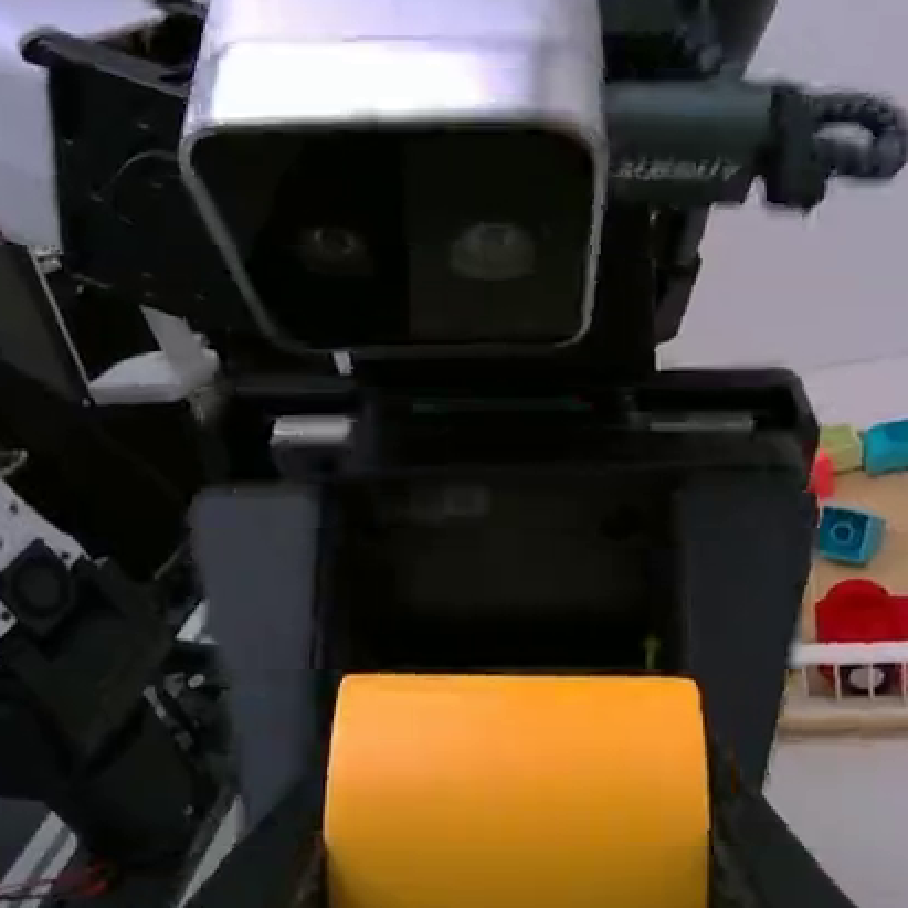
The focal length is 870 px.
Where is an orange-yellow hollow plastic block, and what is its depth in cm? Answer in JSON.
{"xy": [520, 833], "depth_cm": 7.2}
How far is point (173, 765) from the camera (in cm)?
44.1
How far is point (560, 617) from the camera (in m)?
0.143
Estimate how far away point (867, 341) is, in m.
0.734
